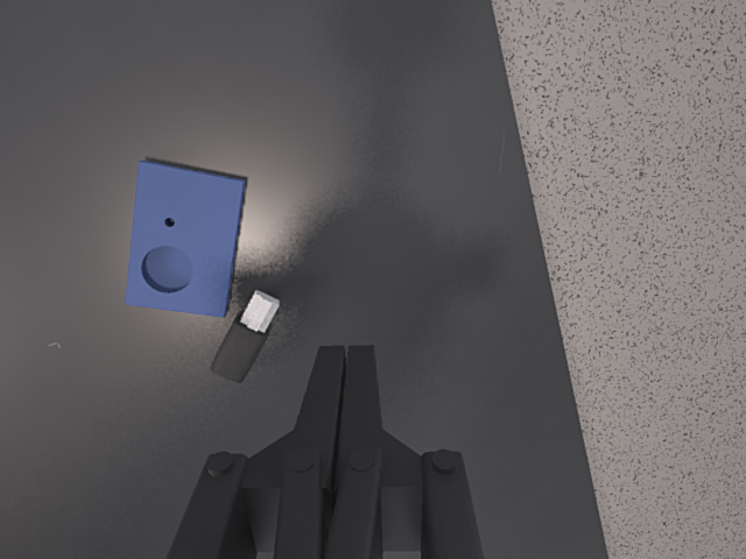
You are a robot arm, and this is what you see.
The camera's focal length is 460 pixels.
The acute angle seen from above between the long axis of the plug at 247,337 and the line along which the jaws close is 59 deg.
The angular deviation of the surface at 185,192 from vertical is 90 deg.
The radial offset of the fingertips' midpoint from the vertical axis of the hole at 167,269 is 0.07 m.
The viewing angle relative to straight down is 17 deg.
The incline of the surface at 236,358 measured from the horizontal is 0 deg.
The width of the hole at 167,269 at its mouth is 0.02 m.
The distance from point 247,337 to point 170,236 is 0.05 m.
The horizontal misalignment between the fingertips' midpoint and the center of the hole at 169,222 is 0.07 m.
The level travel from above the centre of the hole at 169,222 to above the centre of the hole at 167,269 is 0.02 m.
